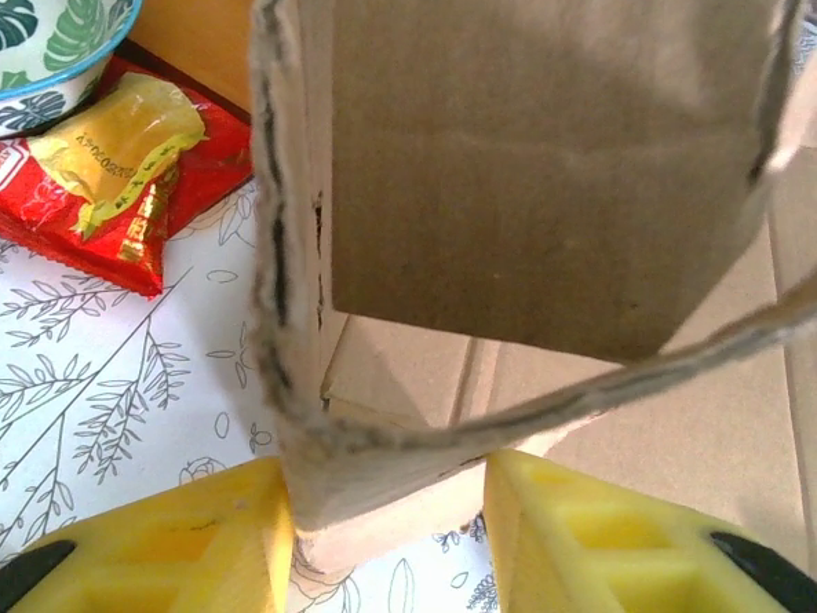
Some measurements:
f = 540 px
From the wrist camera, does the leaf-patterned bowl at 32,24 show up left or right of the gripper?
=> The side of the gripper that the leaf-patterned bowl at 32,24 is on is the left.
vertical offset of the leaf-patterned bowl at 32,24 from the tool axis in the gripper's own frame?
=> The up/down move of the end effector in its own frame that lines it up with the leaf-patterned bowl at 32,24 is 7.2 cm up.
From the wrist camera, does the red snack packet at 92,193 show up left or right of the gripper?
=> The side of the gripper that the red snack packet at 92,193 is on is the left.
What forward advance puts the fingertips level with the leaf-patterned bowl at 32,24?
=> The approach depth from the fingertips to the leaf-patterned bowl at 32,24 is about 16.8 cm.
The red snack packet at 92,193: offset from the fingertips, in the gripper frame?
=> Using the gripper's own axes, the move from the fingertips to the red snack packet at 92,193 is 9.9 cm left, 2.1 cm up and 10.4 cm forward.
